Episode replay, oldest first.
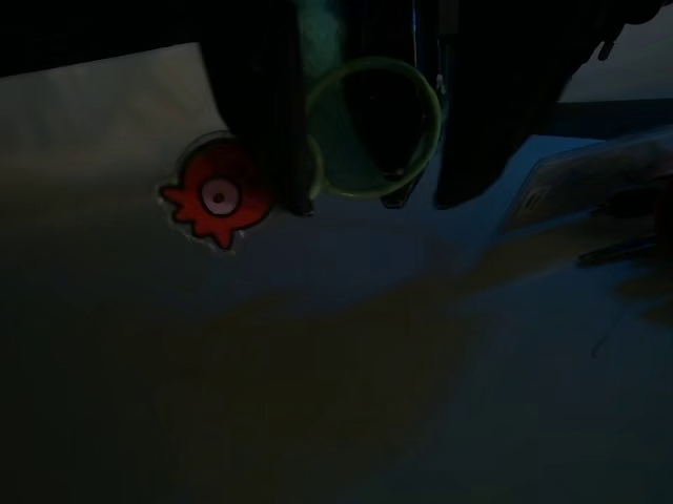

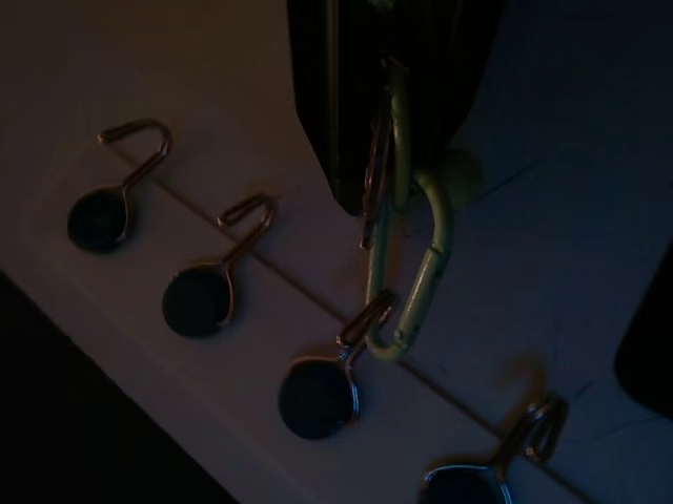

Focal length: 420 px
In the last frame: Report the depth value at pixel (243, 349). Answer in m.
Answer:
The depth is 0.123 m.
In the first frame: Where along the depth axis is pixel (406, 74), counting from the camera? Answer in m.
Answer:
Close to 0.095 m.
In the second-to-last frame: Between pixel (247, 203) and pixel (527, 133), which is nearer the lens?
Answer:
Pixel (527, 133) is the nearer one.
